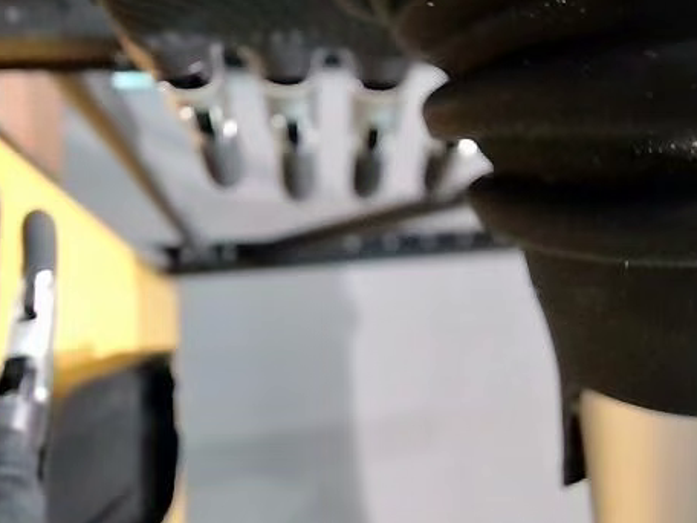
### Estimate the distance between the camera and the point at [656, 317].
[a] 0.066 meters
[b] 0.137 meters
[c] 0.032 meters
a

### The point at [658, 473] vs the point at [57, 20], which is nearer the lens?
[a] the point at [658, 473]
[b] the point at [57, 20]
a

### depth from camera for the point at [485, 198]
[a] 0.036 meters
[b] 0.072 meters
b

